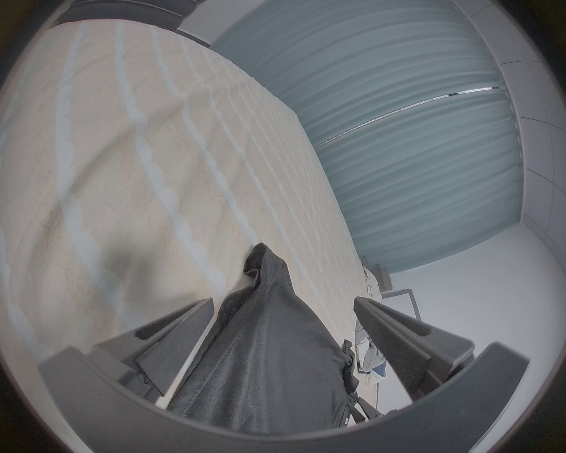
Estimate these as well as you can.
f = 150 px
How far does the point at (387, 130) lie from the point of view of this shot? 0.972m
Depth check: is the point at (368, 227) in front of the point at (235, 105) from the camera's point of view? nope
How far is the point at (411, 136) located from the point at (387, 130)? 0.226m
Tell me how far it is between the point at (150, 145) and the point at (235, 105). 0.239m
Give me the direct distance from the point at (368, 227) to the point at (323, 280). 1.333m
Can you tell me whether the point at (150, 145) or the point at (411, 136) is closer to the camera? the point at (150, 145)
